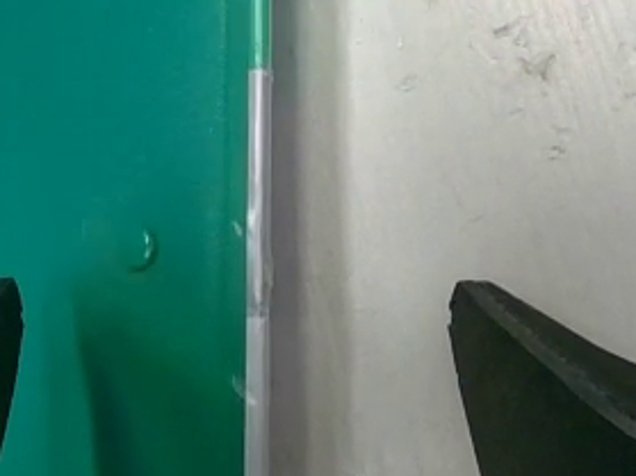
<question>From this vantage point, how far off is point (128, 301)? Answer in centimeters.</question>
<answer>16.0 centimeters</answer>
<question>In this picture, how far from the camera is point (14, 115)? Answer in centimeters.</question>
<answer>17.0 centimeters</answer>
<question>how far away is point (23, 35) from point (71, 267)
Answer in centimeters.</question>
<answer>4.7 centimeters</answer>
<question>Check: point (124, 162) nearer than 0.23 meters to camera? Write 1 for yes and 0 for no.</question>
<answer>1</answer>
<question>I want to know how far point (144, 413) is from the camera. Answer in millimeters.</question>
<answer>159 millimeters</answer>
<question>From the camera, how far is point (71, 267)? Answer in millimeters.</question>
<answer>165 millimeters</answer>
